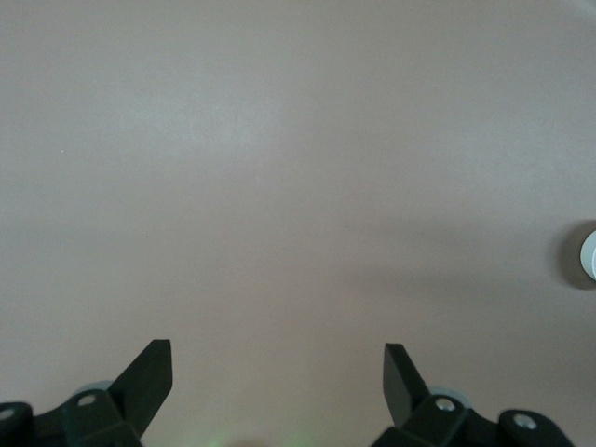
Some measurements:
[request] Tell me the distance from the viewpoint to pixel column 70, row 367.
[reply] Pixel column 70, row 367 sits about 68.8 centimeters away.
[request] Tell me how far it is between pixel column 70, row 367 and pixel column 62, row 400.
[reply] Close to 7.4 centimeters.
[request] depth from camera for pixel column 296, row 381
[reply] I'd estimate 66.5 centimeters.
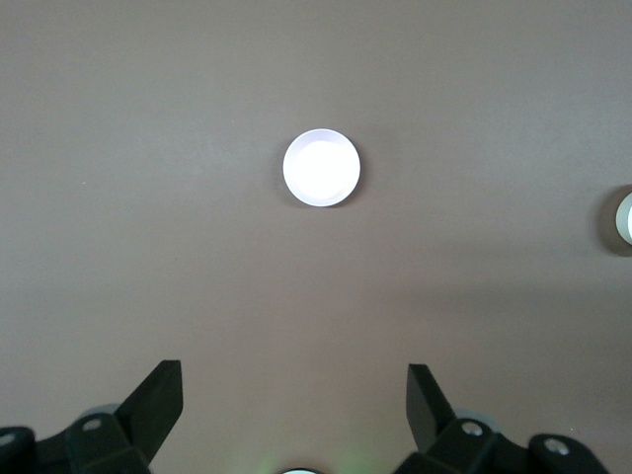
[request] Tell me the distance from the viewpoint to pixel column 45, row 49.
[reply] Pixel column 45, row 49 sits about 64.6 centimeters away.
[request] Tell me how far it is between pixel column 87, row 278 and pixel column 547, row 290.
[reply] Close to 81.1 centimeters.
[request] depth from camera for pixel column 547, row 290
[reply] I'd estimate 64.5 centimeters.
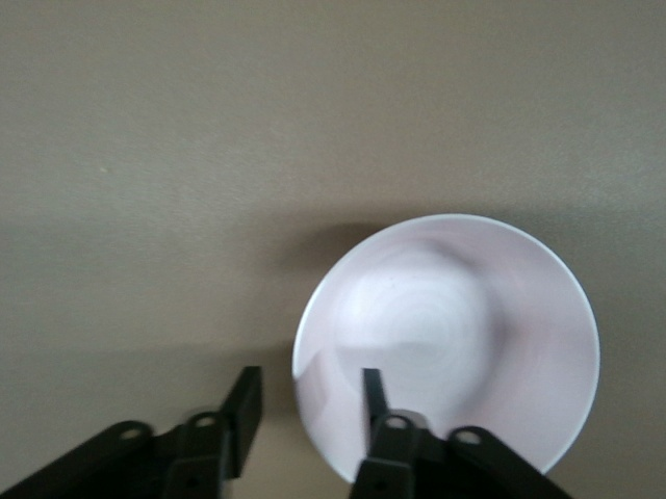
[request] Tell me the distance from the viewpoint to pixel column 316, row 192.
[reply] Pixel column 316, row 192 sits about 19.2 centimeters away.
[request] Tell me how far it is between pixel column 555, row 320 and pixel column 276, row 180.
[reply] Close to 13.8 centimeters.
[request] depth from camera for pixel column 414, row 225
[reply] I'd estimate 15.2 centimeters.
